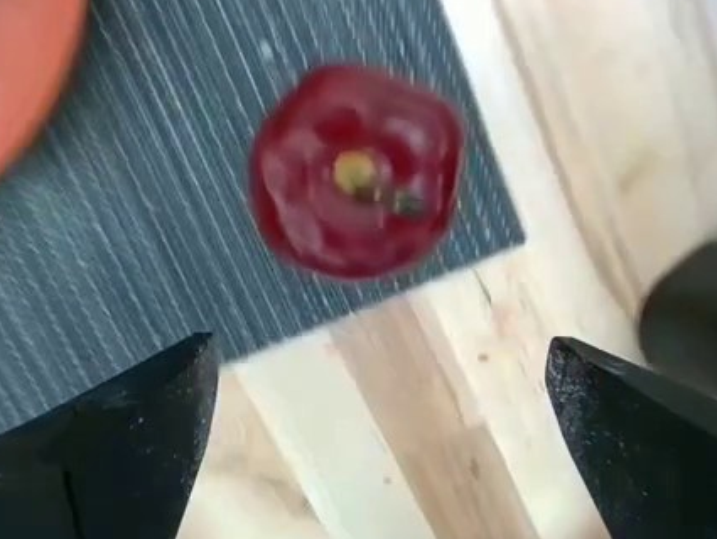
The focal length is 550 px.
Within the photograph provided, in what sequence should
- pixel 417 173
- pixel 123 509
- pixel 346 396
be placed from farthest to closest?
pixel 346 396 > pixel 417 173 > pixel 123 509

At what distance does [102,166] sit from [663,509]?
201 mm

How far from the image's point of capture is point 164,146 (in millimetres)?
203

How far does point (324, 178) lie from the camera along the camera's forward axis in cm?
13.8

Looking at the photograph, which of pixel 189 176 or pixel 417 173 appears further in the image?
pixel 189 176

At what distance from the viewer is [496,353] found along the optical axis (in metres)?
0.23

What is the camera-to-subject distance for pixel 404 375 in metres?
0.23

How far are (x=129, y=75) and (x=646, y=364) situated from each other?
237 millimetres

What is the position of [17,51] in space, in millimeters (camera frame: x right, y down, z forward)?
(-115, -73, 179)

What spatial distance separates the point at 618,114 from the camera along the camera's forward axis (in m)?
0.21

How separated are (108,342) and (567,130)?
19.9 cm

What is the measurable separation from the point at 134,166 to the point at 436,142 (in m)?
0.12

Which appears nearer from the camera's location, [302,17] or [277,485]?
[302,17]

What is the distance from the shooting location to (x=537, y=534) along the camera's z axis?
25.0cm

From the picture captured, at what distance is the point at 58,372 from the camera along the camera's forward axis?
220mm

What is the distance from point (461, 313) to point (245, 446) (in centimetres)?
10.7

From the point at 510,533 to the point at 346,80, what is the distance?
21.2 centimetres

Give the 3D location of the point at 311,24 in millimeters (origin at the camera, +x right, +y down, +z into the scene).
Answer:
(-17, -89, 197)

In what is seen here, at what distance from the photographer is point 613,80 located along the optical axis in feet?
0.68

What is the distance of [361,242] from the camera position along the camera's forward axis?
140 mm

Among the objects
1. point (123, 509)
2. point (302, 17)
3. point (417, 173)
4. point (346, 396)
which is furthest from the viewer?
point (346, 396)

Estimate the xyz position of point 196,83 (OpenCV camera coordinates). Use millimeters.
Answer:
(-60, -68, 199)

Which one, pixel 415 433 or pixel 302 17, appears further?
pixel 415 433
